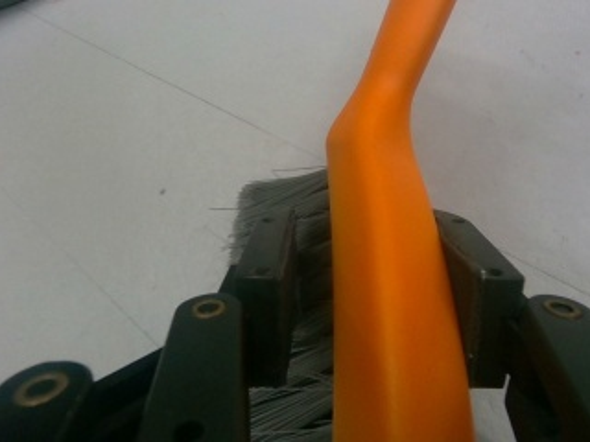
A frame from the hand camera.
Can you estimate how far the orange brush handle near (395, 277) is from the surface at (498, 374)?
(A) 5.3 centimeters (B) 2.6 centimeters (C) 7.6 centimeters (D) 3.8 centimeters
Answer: B
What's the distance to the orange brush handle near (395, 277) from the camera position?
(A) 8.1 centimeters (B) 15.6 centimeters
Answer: A
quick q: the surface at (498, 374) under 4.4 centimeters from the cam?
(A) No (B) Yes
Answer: A
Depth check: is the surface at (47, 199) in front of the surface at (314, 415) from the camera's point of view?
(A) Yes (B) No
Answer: B
